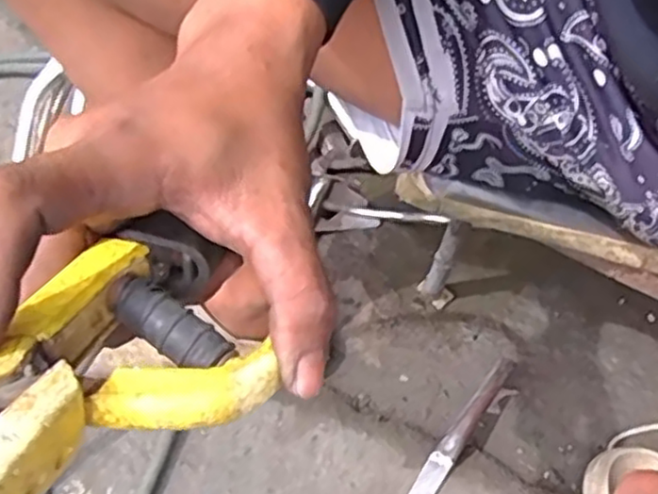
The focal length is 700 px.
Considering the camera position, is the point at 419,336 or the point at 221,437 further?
the point at 419,336

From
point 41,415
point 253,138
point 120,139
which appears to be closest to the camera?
point 41,415

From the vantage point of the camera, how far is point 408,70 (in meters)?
0.447

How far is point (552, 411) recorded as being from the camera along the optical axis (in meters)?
0.761

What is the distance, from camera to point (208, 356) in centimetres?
23.0

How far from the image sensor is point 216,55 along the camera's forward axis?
279 millimetres

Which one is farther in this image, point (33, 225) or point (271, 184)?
point (271, 184)

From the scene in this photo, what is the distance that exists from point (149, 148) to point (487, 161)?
1.037 feet

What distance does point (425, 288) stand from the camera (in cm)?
81.3

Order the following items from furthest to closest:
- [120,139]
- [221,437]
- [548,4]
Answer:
[221,437], [548,4], [120,139]

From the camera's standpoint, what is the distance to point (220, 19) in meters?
0.293

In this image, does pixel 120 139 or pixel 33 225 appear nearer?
pixel 33 225

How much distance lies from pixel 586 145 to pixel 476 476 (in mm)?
379

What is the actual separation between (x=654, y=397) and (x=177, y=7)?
0.639 meters

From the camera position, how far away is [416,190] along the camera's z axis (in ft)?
1.851

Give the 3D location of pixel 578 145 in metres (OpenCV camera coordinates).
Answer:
(0.158, -0.063, 0.451)

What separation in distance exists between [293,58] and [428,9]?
0.555 ft

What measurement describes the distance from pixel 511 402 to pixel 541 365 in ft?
0.187

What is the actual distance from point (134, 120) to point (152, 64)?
0.260 meters

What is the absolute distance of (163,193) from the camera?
237 millimetres

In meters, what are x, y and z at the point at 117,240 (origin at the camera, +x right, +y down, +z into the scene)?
(-0.076, -0.001, 0.257)

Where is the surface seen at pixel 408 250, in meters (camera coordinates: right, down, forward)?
(0.099, 0.006, 0.869)

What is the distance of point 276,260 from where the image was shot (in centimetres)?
24.1
